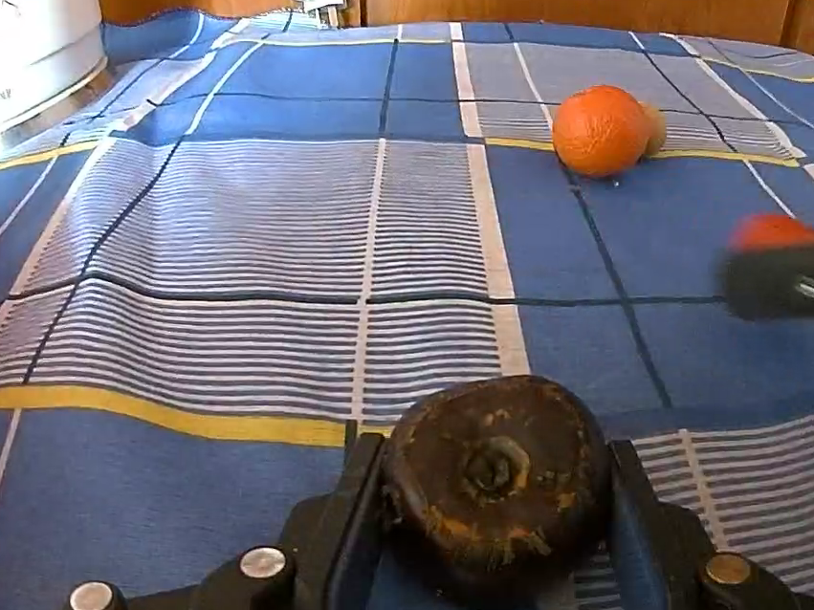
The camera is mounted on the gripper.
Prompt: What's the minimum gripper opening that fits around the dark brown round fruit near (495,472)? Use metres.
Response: Approx. 0.039 m.

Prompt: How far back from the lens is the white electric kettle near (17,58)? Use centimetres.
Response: Approx. 22.5 cm.

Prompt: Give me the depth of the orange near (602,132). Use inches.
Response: Approx. 8.7 in.

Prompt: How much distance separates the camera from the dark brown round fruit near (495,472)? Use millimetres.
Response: Approx. 100 mm.

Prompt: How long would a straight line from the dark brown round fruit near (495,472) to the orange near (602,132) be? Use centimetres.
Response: Approx. 15.9 cm.

